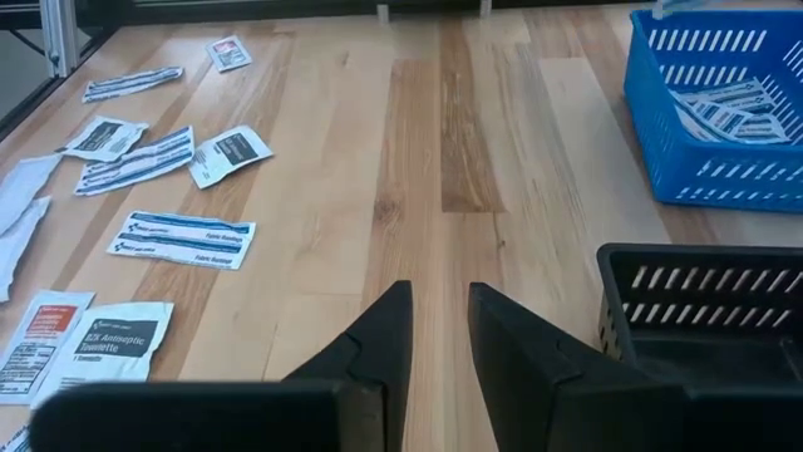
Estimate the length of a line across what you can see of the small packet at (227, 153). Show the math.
Physical span ≈ 5.6 cm
Edges: (191, 171), (260, 138)
Span in the image = √((260 - 191)² + (171 - 138)²) = 76 px
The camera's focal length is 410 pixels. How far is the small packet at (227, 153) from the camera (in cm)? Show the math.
Distance from the camera = focal length · physical span / span in the image = 410 · 5.6 / 76 = 30.2 cm
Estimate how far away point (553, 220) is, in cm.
24.8
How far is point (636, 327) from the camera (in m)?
0.193
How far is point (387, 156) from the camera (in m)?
0.296
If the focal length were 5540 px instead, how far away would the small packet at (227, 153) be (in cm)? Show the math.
Distance from the camera = focal length · physical span / span in the image = 5540 · 5.6 / 76 = 408.2 cm
